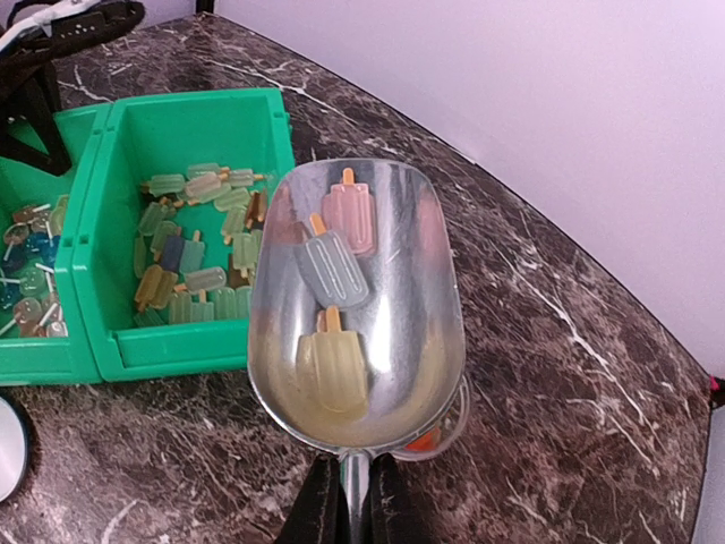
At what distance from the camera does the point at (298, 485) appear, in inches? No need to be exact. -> 9
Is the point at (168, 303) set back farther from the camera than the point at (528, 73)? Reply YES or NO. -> NO
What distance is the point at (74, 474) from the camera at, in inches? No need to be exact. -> 8
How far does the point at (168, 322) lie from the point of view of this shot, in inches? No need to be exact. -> 9
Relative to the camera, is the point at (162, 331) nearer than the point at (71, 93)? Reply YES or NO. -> YES
